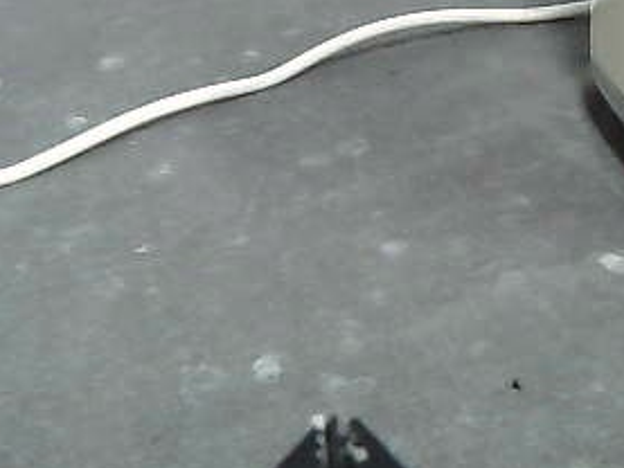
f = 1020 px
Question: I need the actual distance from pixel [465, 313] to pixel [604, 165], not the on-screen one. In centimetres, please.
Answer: About 10.5 centimetres

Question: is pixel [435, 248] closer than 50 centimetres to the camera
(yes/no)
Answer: Yes

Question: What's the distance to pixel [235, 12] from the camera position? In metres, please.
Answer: About 0.602 metres

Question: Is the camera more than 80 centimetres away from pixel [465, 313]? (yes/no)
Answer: No

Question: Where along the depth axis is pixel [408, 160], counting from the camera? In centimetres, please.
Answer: About 42.6 centimetres

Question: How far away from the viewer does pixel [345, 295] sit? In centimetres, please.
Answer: About 35.4 centimetres

